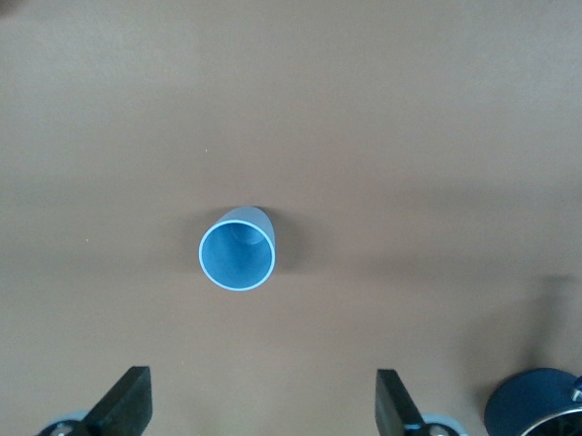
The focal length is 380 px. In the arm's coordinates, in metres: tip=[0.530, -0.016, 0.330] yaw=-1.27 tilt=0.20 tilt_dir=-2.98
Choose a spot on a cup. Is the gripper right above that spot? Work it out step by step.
Cup: at (238, 244)
Going straight down, the gripper lands at: (288, 205)
Error right in the picture ~ -0.064 m
Error up in the picture ~ -0.048 m
Picture right, in the arm's axes = (cos(yaw), sin(yaw)) = (cos(-1.27), sin(-1.27)) = (0.296, -0.955)
Picture up, in the arm's axes = (-sin(yaw), cos(yaw)) = (0.955, 0.296)
Move = error right * picture right + error up * picture up = -0.064 * (0.296, -0.955) + (-0.048) * (0.955, 0.296) = (-0.065, 0.047) m
Target = tip + move = (0.530, -0.016) + (-0.065, 0.047) = (0.465, 0.031) m
Length of the move = sqrt((-0.065)**2 + 0.047**2) = 0.080 m
Lined up (within 0.02 m)? 0.080 >= 0.02, so no
